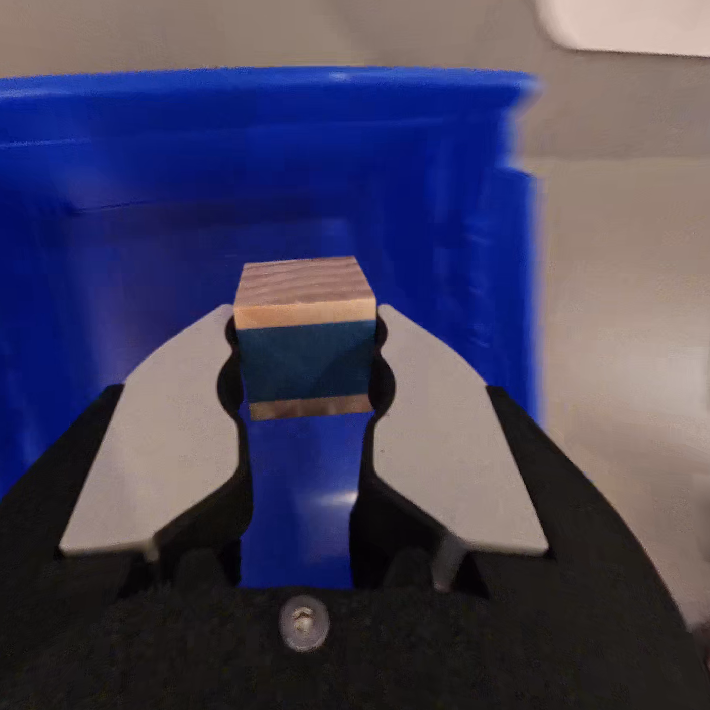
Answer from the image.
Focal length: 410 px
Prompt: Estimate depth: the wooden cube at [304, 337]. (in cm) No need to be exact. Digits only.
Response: 11

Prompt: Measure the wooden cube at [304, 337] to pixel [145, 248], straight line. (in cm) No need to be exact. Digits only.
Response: 14

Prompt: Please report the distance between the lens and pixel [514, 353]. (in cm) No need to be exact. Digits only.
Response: 18

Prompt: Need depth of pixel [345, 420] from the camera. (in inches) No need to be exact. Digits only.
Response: 10

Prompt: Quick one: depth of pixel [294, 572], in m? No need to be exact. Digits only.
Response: 0.26

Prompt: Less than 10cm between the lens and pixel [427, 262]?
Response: No.

